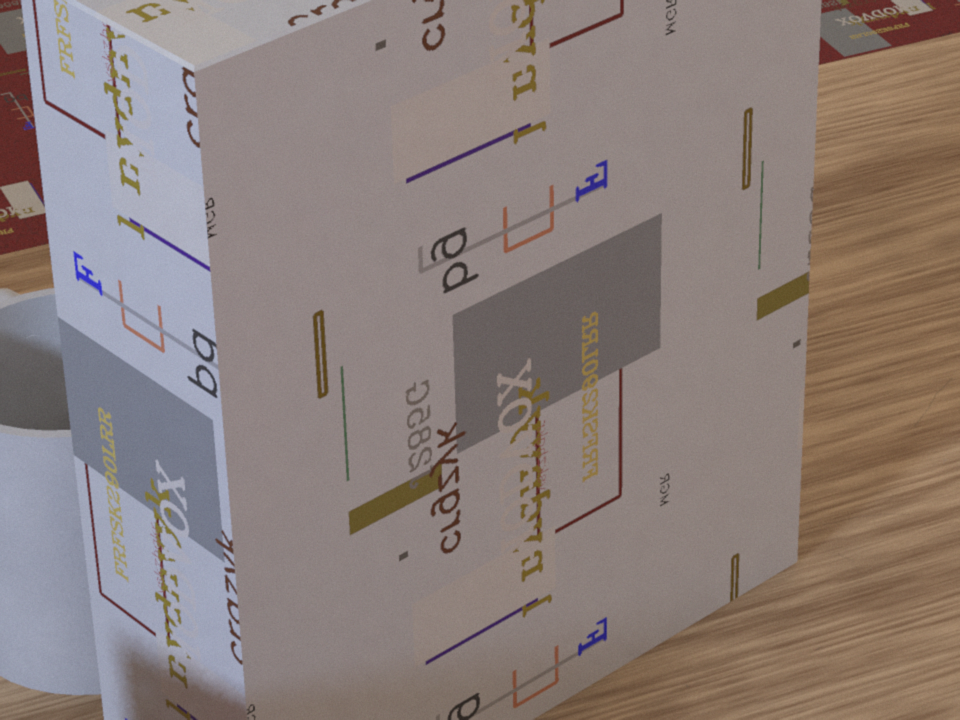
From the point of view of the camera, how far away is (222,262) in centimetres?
60.5

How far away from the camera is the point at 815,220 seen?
93.9 centimetres

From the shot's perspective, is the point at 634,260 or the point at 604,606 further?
the point at 604,606

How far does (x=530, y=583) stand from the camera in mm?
716

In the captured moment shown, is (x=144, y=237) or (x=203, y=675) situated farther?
(x=203, y=675)

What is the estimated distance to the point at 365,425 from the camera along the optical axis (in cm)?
65.4

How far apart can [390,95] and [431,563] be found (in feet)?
0.40

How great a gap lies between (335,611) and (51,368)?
13.9 cm

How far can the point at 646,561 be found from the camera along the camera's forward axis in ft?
2.44

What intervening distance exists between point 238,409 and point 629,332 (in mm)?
116

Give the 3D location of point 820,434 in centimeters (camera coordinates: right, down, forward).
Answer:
(9.4, 2.1, 84.1)

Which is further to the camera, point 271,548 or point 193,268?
point 271,548

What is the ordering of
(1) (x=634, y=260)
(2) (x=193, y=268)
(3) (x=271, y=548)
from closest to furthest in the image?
(2) (x=193, y=268) → (3) (x=271, y=548) → (1) (x=634, y=260)

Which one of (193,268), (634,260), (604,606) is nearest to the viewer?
(193,268)

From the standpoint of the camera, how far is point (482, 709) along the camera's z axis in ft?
2.37

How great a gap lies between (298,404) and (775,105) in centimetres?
14.5

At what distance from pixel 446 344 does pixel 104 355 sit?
74 mm

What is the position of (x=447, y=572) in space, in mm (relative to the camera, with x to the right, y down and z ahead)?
(-7, 49, 693)

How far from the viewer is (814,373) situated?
2.842 ft

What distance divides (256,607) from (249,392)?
2.15 inches

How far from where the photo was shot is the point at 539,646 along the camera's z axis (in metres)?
0.73

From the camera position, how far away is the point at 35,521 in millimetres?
724

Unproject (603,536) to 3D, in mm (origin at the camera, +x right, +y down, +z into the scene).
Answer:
(30, 42, 728)
